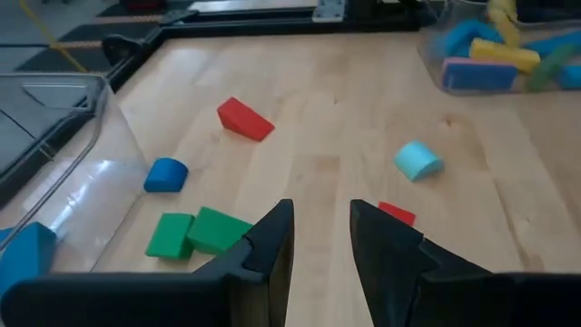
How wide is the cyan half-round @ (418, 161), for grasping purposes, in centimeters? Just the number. 3.2
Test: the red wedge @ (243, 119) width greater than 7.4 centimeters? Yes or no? no
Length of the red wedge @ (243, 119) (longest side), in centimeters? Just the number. 6.5
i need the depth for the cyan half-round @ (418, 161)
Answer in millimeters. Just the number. 269
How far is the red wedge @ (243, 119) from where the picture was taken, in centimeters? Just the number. 34.2
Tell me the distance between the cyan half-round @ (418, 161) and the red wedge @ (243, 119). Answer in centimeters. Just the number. 19.3
